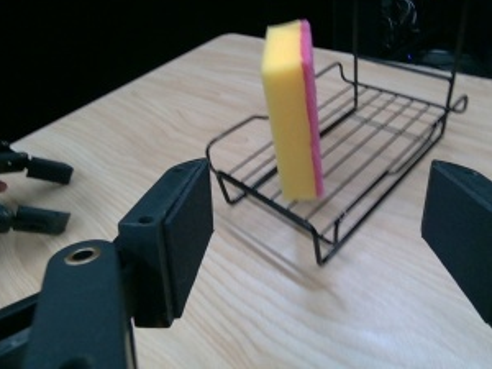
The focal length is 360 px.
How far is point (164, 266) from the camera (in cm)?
7.1
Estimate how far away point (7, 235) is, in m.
0.342
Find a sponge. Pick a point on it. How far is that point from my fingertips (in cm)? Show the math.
Where the fingertips would meet: at (317, 192), depth ≈ 11.2 cm
Sponge: at (286, 61), depth ≈ 20.2 cm
Forward = object depth - fingertip depth = 20.2 - 11.2 = 9.0 cm
Right of the fingertips ≈ -1.1 cm
Down from the fingertips ≈ -6.9 cm
Straight-line distance = √(forward² + right² + down²) = √(9.0² + (-1.1)² + (-6.9)²) = 11.4 cm
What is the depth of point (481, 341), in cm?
21.1
